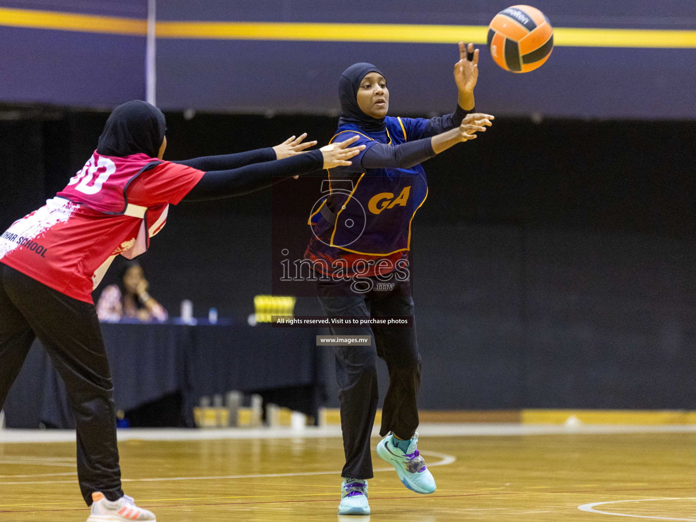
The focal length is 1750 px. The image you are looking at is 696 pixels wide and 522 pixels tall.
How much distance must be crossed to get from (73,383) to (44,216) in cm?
59

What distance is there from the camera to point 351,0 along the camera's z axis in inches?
722

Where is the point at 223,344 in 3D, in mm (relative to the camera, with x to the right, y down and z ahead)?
(-1214, 813, 17043)

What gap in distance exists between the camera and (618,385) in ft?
71.3

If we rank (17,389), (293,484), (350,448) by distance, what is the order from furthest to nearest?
(17,389), (293,484), (350,448)

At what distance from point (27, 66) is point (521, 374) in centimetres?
770

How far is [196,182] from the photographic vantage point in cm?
585

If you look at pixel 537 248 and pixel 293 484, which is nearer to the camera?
pixel 293 484

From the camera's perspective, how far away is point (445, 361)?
21.9 m

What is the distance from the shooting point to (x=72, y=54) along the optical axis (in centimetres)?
1790

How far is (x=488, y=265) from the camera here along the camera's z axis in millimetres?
22162

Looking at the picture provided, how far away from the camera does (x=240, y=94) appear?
18.2 meters

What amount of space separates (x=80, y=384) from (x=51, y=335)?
190 millimetres

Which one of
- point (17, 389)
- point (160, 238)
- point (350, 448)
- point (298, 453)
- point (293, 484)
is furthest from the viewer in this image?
point (160, 238)

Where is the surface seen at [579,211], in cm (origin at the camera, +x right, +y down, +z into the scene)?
(292, -63, 2207)

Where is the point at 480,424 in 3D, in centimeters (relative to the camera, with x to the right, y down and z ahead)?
(163, 200, 2143)

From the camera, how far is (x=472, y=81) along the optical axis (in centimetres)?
738

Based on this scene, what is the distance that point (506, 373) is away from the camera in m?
21.9

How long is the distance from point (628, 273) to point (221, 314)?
16.9ft

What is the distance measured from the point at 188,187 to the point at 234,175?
18 cm

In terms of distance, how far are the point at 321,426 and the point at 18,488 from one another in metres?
11.6

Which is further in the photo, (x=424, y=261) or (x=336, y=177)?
(x=424, y=261)

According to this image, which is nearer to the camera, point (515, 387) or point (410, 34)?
point (410, 34)
